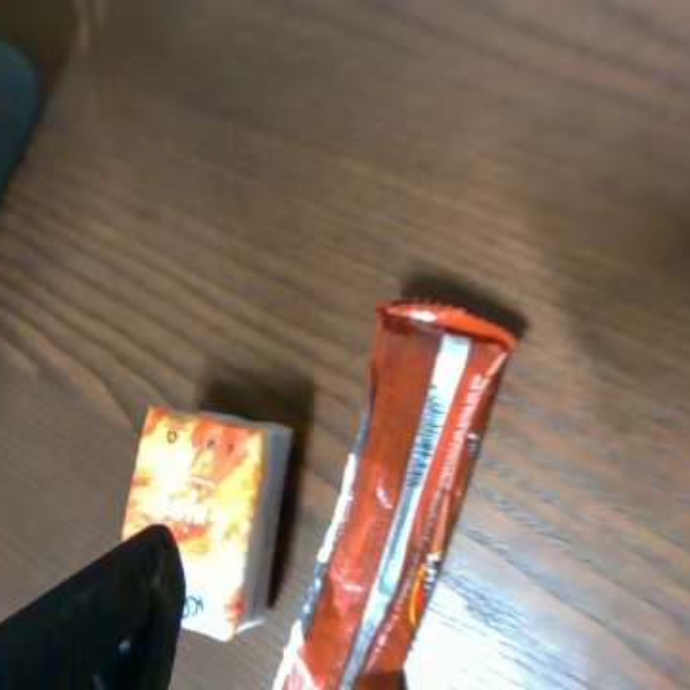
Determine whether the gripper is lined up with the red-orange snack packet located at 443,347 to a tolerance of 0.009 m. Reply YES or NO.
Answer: NO.
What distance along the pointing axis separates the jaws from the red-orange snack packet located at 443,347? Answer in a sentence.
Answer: The axial distance from the jaws to the red-orange snack packet located at 443,347 is 12.1 cm.
